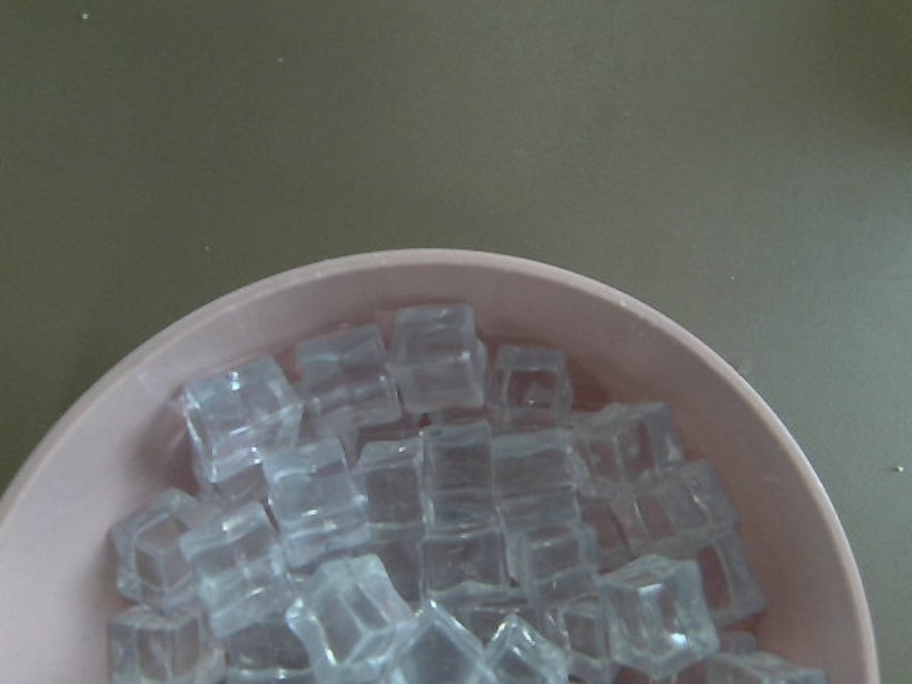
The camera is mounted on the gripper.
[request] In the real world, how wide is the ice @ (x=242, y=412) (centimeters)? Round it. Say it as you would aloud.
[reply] Three centimetres
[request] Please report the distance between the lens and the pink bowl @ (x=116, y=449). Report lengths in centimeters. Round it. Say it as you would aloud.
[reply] Fifteen centimetres
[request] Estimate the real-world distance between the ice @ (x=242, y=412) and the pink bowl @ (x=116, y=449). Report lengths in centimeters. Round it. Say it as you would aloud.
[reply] Three centimetres
